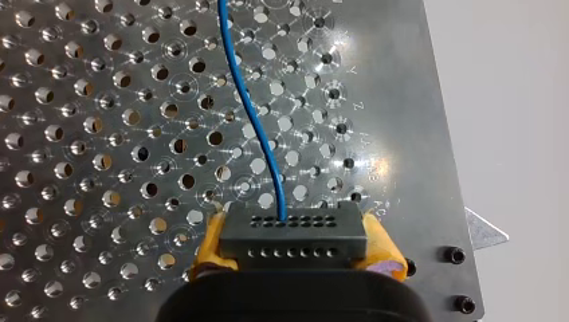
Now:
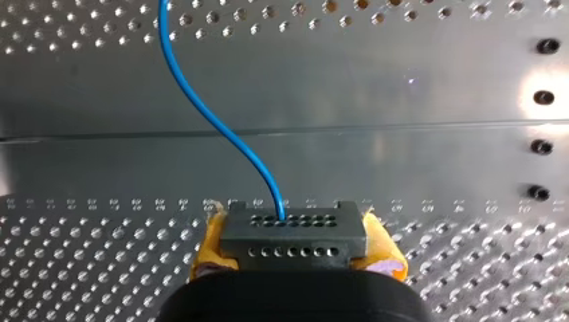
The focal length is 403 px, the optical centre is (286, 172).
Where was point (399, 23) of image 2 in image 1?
out of view
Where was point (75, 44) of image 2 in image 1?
out of view
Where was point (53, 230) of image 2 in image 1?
out of view
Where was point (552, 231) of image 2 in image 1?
out of view
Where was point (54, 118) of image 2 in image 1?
out of view
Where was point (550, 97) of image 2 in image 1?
out of view
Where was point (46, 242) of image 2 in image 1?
out of view
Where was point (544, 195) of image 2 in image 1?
out of view
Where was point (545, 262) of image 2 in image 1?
out of view
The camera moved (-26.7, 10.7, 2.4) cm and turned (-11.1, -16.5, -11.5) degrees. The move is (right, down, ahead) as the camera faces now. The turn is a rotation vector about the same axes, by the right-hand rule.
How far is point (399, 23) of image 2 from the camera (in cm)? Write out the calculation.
Match in image 1: out of view, so can't triangulate
Estimated depth ~ 25.5 cm
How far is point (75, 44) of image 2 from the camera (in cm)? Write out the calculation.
Match in image 1: out of view, so can't triangulate
Estimated depth ~ 30.3 cm
